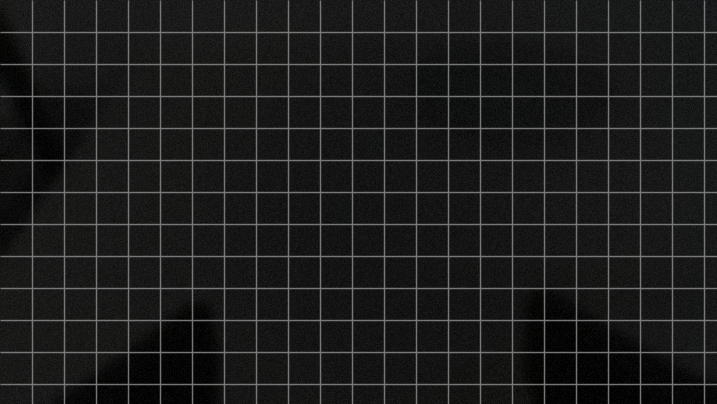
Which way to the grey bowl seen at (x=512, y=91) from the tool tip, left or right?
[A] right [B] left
A
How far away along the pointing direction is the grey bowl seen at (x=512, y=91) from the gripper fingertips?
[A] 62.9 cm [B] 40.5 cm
B
